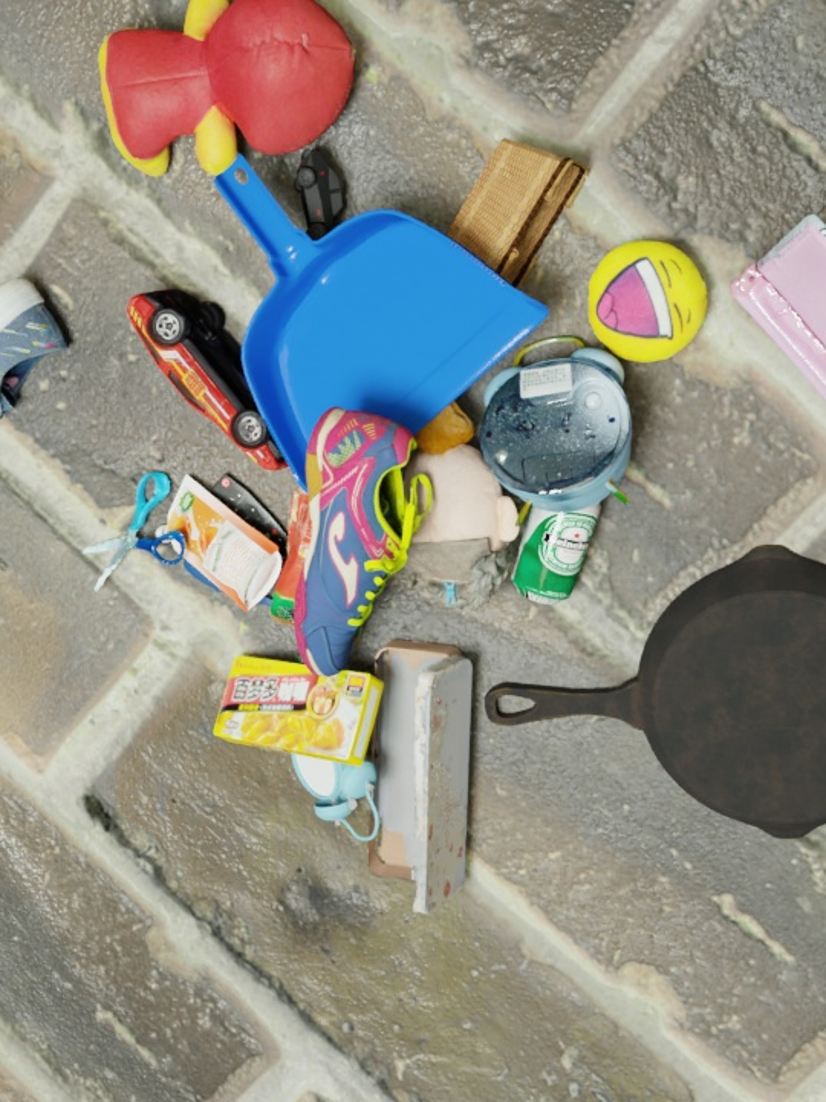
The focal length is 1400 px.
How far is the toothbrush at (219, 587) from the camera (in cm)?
125.2
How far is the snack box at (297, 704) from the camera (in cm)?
121.2
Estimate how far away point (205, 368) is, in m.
1.16
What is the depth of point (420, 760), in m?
1.17
